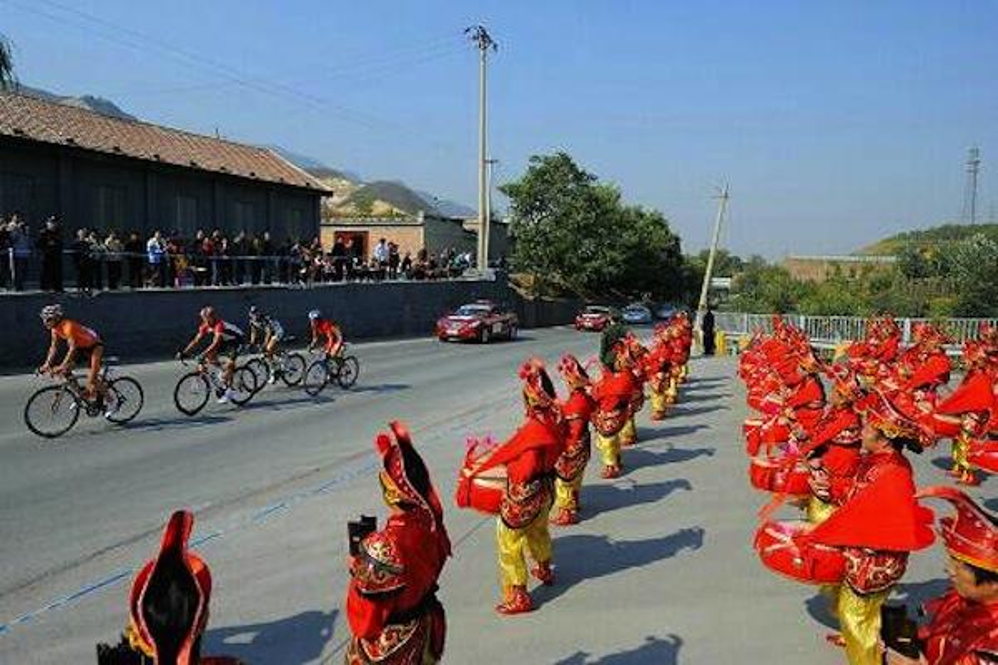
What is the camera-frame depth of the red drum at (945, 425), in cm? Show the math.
Opposite edges: (932, 427), (961, 427)
Actual span across the line of sight ≈ 33.3 cm
Span in pixels = 961 - 932 = 29 px
Focal length ≈ 950 px
Depth = focal length × actual span / span in pixels = 950 × 33.3 / 29 = 1090.9 cm
